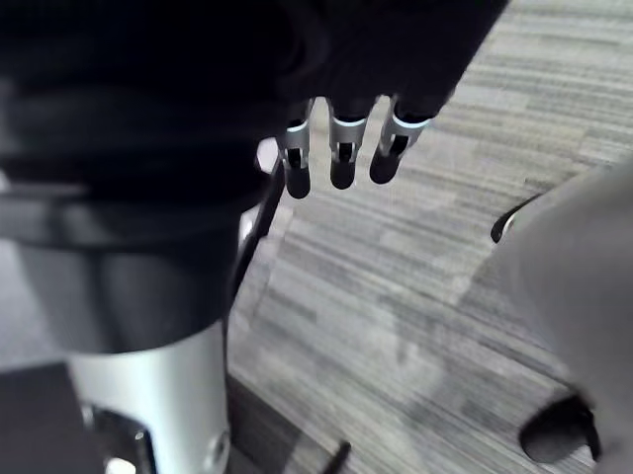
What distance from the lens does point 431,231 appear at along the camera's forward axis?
57.4 cm

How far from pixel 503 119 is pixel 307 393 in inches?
26.25

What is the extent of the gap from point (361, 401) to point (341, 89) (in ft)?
2.114

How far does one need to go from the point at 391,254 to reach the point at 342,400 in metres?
0.320

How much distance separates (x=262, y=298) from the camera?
2.464 ft

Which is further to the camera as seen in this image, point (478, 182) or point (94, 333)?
point (478, 182)

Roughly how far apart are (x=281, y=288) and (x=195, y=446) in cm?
64.3

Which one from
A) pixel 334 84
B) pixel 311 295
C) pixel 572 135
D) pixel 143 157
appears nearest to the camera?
pixel 143 157

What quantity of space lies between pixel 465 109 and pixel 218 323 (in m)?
0.654

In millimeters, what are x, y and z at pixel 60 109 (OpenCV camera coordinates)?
(-35, -20, 43)

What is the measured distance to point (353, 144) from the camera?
149 mm

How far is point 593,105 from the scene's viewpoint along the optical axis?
47.8 cm

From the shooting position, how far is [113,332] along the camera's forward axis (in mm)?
63

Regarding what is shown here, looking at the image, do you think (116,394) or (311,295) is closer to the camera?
(116,394)

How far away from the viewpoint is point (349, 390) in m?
0.620

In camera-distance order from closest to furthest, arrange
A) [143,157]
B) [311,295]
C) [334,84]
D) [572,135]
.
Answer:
[143,157], [334,84], [572,135], [311,295]

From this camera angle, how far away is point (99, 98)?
0.044 metres

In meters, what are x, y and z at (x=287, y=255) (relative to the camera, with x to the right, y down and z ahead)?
(-0.048, 0.015, 0.730)

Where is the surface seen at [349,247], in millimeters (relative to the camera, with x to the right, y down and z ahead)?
(93, -4, 652)

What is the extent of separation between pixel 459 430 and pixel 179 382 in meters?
0.622

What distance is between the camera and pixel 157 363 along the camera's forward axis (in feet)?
0.223

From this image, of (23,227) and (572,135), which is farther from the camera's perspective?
(572,135)

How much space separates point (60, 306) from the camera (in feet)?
0.194
